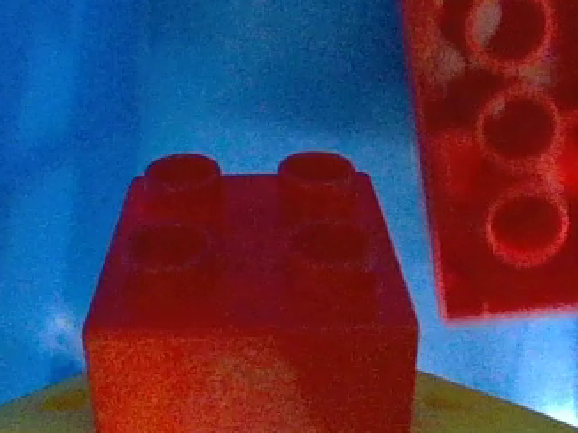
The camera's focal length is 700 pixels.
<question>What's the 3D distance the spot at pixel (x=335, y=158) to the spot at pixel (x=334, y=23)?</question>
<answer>around 5.2 centimetres</answer>
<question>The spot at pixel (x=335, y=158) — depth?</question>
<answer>around 8.7 centimetres</answer>
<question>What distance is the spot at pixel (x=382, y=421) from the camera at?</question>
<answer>around 7.1 centimetres</answer>
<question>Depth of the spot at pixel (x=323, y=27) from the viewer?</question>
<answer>around 13.0 centimetres</answer>
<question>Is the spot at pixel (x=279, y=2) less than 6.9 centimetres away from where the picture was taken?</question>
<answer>no</answer>
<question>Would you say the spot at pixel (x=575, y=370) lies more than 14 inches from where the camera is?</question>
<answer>no</answer>
